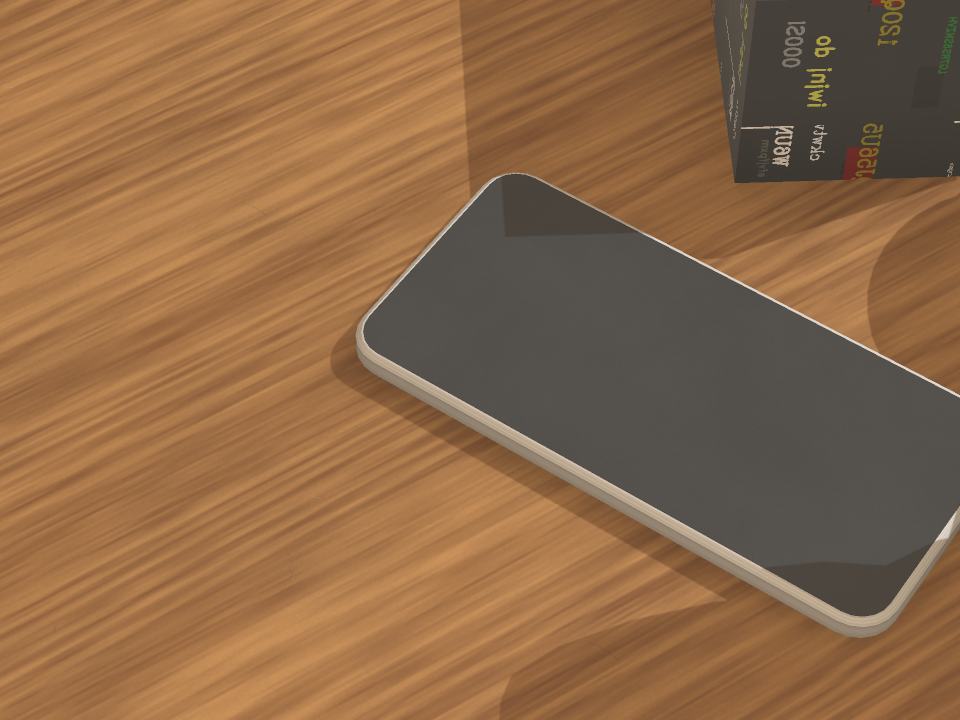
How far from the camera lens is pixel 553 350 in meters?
0.718

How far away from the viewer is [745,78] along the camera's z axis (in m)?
0.733

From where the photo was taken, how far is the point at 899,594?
673 millimetres

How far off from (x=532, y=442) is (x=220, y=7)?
185 millimetres

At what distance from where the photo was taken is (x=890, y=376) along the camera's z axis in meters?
0.713

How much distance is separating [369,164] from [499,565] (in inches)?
5.41

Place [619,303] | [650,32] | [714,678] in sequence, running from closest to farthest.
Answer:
1. [714,678]
2. [619,303]
3. [650,32]

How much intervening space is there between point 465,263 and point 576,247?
3.0 cm

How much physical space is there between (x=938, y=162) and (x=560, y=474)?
5.80 inches

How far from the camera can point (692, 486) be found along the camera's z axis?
69.2cm

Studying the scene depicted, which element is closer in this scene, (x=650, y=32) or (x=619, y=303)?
(x=619, y=303)

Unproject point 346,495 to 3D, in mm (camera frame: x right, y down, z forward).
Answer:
(-34, 34, 699)

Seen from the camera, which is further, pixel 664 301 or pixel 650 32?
pixel 650 32

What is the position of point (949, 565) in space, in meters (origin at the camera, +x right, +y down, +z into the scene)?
(0.117, 0.051, 0.687)

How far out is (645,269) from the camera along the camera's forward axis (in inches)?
28.91

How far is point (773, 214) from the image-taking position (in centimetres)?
75.7

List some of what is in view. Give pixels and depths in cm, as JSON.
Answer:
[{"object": "phone", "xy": [679, 400], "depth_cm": 70.8}]

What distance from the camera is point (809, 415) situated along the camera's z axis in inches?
27.77
